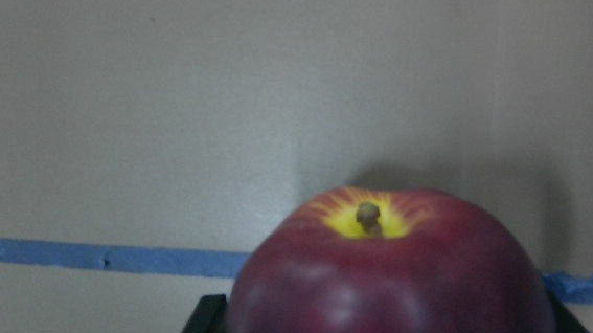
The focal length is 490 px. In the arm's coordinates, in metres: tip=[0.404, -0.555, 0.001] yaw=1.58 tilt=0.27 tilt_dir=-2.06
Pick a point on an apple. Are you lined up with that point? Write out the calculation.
Apple: pixel (387, 285)
Spot straight below the gripper: (374, 300)
Error right in the picture ≈ 0.012 m
Error up in the picture ≈ 0.021 m
Picture right, in the arm's axes = (cos(yaw), sin(yaw)) = (cos(1.58), sin(1.58)) = (-0.009, 1.000)
Picture up, in the arm's axes = (-sin(yaw), cos(yaw)) = (-1.000, -0.009)
Move = error right · picture right + error up · picture up = 0.012 · (-0.009, 1.000) + 0.021 · (-1.000, -0.009) = (-0.021, 0.012) m
New position = tip + move = (0.404, -0.555) + (-0.021, 0.012) = (0.383, -0.543) m
Distance to move = √((-0.021)² + 0.012²) = 0.024 m
Lined up (within 0.02 m)? 0.024 ≥ 0.02, so no
